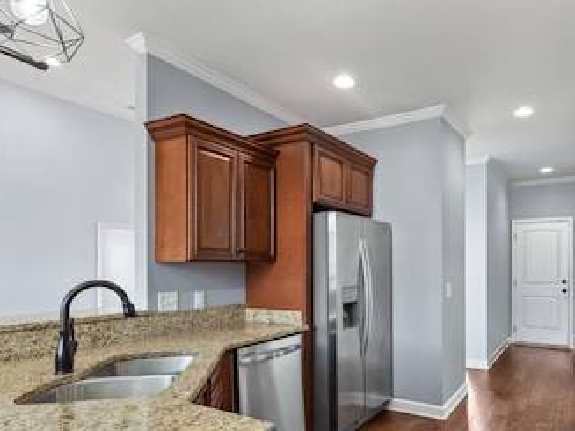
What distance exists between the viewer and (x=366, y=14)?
2506mm

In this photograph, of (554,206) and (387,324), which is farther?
(554,206)

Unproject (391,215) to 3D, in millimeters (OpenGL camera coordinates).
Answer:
(1004, -12, -3858)

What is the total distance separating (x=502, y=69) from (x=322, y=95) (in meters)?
1.42

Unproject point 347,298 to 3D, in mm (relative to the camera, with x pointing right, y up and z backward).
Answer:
(480, -633, -3120)

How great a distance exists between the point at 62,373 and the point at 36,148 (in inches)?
126

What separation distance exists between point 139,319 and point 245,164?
4.00ft

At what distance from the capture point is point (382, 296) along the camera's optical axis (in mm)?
3480

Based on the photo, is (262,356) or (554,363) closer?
(262,356)

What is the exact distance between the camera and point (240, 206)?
3.06 m

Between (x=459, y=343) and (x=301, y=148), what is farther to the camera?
(x=459, y=343)

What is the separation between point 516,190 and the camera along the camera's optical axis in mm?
6543

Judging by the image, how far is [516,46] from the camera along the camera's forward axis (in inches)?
104

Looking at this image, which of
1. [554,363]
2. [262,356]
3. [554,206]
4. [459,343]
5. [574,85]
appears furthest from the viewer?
[554,206]

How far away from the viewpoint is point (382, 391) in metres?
3.46

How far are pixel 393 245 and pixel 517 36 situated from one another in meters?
1.94

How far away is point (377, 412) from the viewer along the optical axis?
3.47 meters

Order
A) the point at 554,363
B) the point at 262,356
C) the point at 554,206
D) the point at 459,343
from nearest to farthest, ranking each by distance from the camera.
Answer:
the point at 262,356
the point at 459,343
the point at 554,363
the point at 554,206

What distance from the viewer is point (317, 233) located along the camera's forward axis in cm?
317

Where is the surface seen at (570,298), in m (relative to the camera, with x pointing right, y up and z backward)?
(4.39, -1.27, -5.74)

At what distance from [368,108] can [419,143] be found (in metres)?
0.55

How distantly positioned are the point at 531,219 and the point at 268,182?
506 cm

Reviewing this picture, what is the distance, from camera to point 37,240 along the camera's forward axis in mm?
4383
